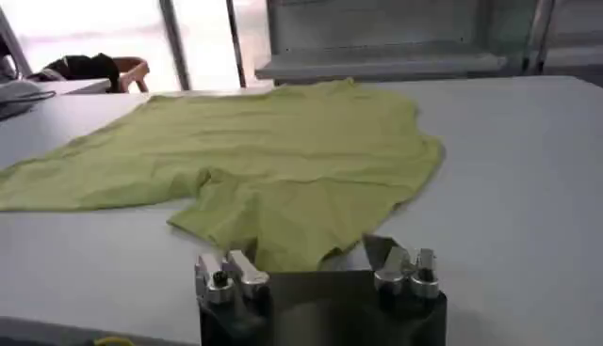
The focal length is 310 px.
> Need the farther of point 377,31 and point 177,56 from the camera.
Point 177,56
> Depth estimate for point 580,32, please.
4.1 ft
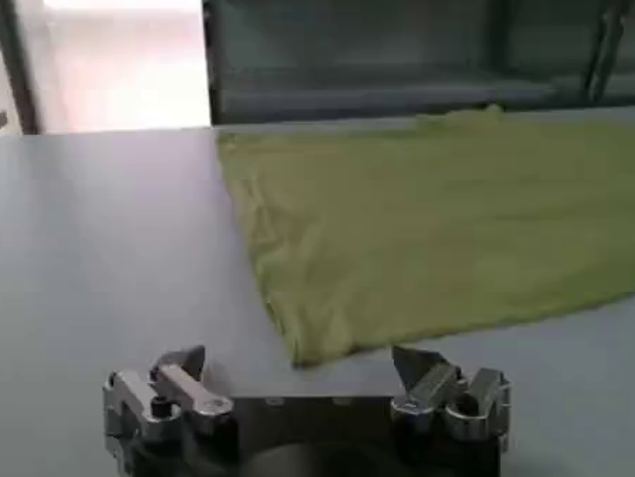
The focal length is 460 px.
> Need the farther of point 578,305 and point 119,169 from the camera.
Point 119,169
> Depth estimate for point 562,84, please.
4.3 ft
